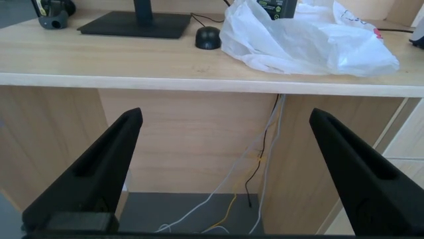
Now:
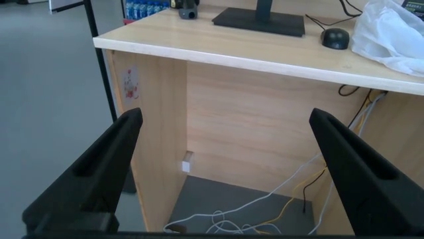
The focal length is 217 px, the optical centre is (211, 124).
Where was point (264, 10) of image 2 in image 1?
[143, 12]
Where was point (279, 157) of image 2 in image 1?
[215, 157]
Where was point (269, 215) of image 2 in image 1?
[215, 217]
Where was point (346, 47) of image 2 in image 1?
[218, 46]
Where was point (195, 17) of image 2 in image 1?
[63, 26]
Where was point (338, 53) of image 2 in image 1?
[206, 54]
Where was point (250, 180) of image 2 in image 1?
[194, 184]
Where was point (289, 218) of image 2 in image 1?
[235, 216]
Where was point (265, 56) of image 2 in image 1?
[114, 68]
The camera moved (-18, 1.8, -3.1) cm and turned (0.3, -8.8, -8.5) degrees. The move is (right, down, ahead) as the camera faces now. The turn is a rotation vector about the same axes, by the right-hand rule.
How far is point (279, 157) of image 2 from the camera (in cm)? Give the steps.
In image 1: (215, 157)
Lens distortion: small
Without the rotation = (215, 157) rotated by (-0.3, 8.8, 8.5) degrees = (243, 161)
Disparity in x = 243 - 279 = -36 px
Pixels from centre = 243 - 211 = 32 px
Depth = (focal length · move right - pixels from centre · move ahead) / disparity = (217 · (-18) - 32 · (-3.1)) / (-36) = (-3906 - (-99.2)) / (-36) = -3806.8 / (-36) = 105.7 cm
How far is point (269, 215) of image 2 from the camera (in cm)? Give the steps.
In image 1: (215, 217)
Lens distortion: small
Without the rotation = (215, 217) rotated by (-0.3, 8.8, 8.5) degrees = (234, 221)
Disparity in x = 234 - 269 = -35 px
Pixels from centre = 234 - 211 = 23 px
Depth = (focal length · move right - pixels from centre · move ahead) / disparity = (217 · (-18) - 23 · (-3.1)) / (-35) = (-3906 - (-71.3)) / (-35) = -3834.7 / (-35) = 109.6 cm
